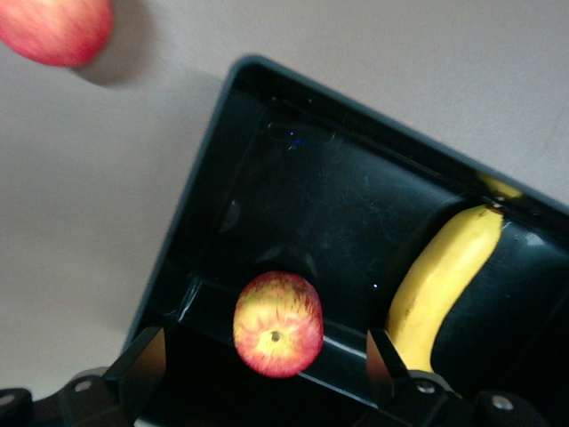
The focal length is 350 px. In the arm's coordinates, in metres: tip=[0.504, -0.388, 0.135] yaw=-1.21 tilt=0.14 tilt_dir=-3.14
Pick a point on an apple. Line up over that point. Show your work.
Apple: at (277, 318)
Where the gripper would land: (283, 253)
Offset right in the image ≈ -0.001 m
Offset up in the image ≈ -0.026 m
Image right, in the arm's axes = (cos(yaw), sin(yaw)) = (cos(-1.21), sin(-1.21)) = (0.353, -0.936)
Image up, in the arm's axes = (-sin(yaw), cos(yaw)) = (0.936, 0.353)
Move = offset right × image right + offset up × image up = -0.001 × (0.353, -0.936) + (-0.026) × (0.936, 0.353) = (-0.025, -0.008) m
New position = tip + move = (0.504, -0.388) + (-0.025, -0.008) = (0.479, -0.396) m
Length of the move = √((-0.025)² + (-0.008)²) = 0.026 m
Already lined up (within 0.02 m)? 0.026 ≥ 0.02, so no
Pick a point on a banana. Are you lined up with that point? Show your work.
Banana: at (460, 248)
Where the gripper would land: (283, 253)
Offset right in the image ≈ 0.134 m
Offset up in the image ≈ 0.016 m
Image right, in the arm's axes = (cos(yaw), sin(yaw)) = (cos(-1.21), sin(-1.21)) = (0.353, -0.936)
Image up, in the arm's axes = (-sin(yaw), cos(yaw)) = (0.936, 0.353)
Move = offset right × image right + offset up × image up = 0.134 × (0.353, -0.936) + 0.016 × (0.936, 0.353) = (0.062, -0.120) m
New position = tip + move = (0.504, -0.388) + (0.062, -0.120) = (0.566, -0.508) m
Length of the move = √(0.062² + (-0.120)²) = 0.135 m
Lined up (within 0.02 m)? 0.135 ≥ 0.02, so no
